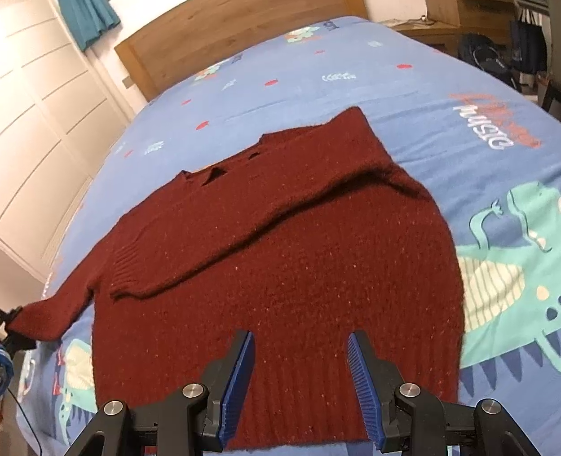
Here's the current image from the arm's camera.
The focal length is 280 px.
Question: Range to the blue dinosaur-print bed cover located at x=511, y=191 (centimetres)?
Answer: 24.1 centimetres

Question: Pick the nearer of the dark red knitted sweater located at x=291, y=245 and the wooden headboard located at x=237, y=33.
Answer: The dark red knitted sweater

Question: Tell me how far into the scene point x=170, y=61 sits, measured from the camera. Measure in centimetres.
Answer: 151.8 centimetres

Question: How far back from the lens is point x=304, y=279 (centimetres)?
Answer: 26.1 centimetres

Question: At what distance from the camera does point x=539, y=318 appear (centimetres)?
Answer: 15.7 centimetres

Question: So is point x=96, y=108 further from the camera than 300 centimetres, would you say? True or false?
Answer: False

